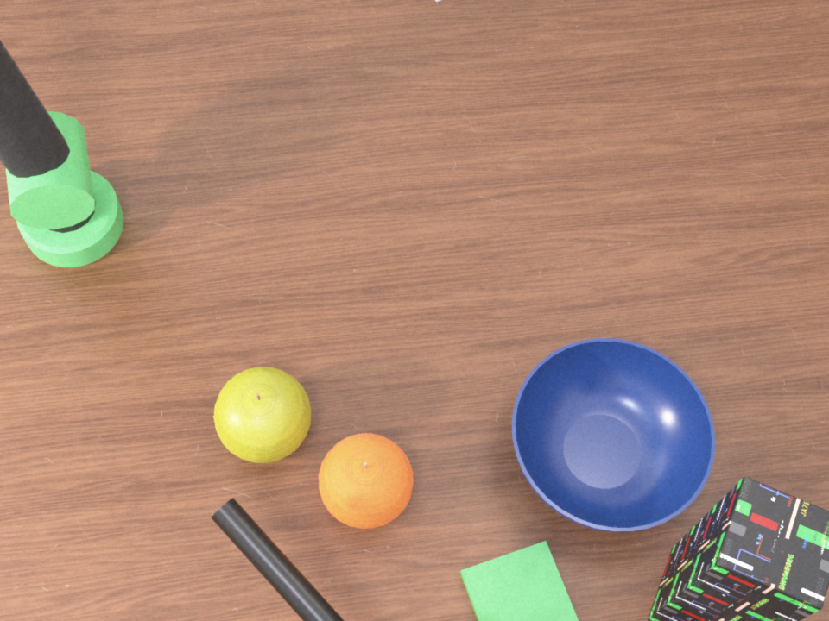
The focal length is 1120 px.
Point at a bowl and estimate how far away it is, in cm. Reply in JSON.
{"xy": [613, 435], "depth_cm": 98.7}
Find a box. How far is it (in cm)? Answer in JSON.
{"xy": [749, 561], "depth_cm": 73.6}
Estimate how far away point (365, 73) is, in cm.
115.2
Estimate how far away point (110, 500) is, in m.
0.951
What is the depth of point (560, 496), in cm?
94.8
